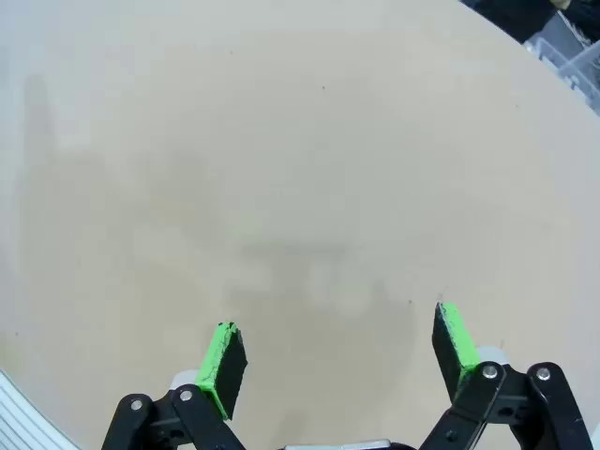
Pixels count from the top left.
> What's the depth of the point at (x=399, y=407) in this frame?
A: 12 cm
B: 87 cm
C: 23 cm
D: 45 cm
C
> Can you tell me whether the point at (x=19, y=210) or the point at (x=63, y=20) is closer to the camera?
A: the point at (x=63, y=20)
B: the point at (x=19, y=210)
B
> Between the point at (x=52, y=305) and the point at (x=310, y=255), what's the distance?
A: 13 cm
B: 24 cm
B
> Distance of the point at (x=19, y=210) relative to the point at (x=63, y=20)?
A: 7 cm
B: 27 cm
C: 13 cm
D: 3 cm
B
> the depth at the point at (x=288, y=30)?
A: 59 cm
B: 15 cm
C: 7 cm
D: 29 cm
D
